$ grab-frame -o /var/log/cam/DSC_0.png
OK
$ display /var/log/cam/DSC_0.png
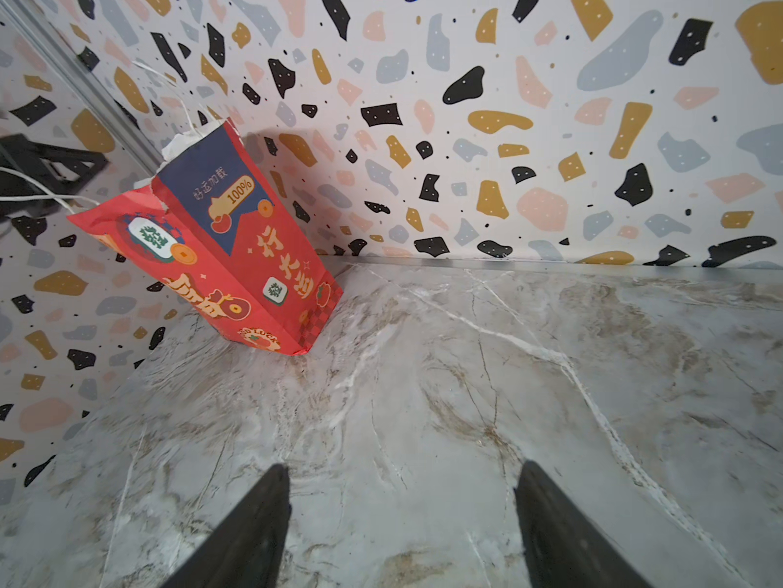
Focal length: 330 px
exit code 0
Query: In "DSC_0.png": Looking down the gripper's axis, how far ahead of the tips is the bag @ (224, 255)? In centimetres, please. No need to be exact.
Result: ~27 centimetres.
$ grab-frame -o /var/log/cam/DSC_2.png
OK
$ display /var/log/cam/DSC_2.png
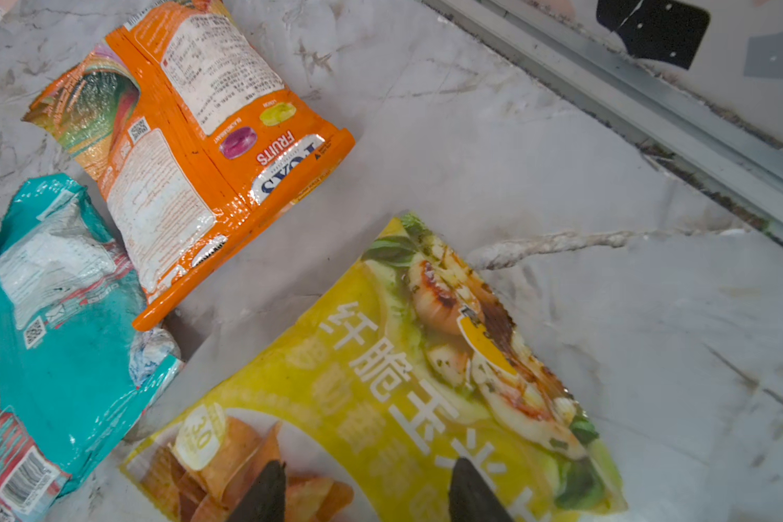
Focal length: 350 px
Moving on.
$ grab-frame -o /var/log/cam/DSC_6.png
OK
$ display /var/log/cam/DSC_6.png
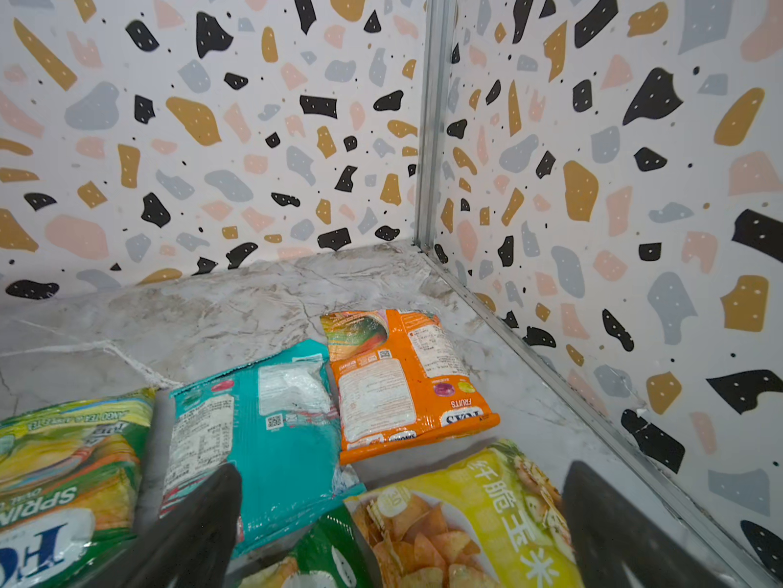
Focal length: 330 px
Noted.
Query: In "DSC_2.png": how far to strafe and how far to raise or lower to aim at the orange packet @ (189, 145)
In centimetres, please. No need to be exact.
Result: Left 9 centimetres / up 7 centimetres.
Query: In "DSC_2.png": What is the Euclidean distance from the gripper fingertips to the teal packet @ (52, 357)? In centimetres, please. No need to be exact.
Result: ~18 centimetres.
